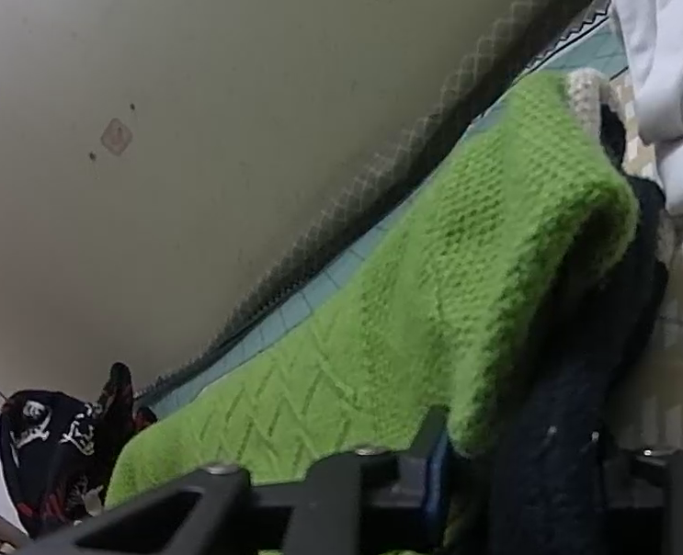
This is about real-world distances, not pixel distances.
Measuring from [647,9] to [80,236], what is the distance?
53.4cm

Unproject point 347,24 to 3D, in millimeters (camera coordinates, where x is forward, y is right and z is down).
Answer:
(418, -2, -163)

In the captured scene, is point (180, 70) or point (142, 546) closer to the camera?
point (142, 546)

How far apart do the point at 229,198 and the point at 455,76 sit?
0.207 meters

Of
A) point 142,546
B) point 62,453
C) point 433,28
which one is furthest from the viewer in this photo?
point 62,453

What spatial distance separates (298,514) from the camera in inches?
3.19

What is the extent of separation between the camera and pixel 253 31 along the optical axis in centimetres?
43.8

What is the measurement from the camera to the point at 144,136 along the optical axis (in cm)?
51.5

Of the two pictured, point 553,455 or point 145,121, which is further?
point 145,121

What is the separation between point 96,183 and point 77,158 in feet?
0.091

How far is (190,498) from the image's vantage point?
0.278 feet

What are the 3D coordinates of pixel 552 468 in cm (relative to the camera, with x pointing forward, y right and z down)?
(9.0, 2.9, 2.7)

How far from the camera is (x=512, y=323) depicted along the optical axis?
10.0cm

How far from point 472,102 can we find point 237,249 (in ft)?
0.770

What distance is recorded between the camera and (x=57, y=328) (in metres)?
0.702

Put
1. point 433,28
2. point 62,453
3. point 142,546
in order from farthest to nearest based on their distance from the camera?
point 62,453
point 433,28
point 142,546

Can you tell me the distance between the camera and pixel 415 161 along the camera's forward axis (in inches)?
17.58

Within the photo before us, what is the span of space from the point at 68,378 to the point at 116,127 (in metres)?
0.364

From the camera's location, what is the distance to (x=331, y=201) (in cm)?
50.2

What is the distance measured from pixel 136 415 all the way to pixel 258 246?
0.839 feet

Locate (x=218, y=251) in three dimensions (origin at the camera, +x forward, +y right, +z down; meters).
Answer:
(0.563, -0.105, -0.021)

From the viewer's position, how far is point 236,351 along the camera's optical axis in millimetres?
575
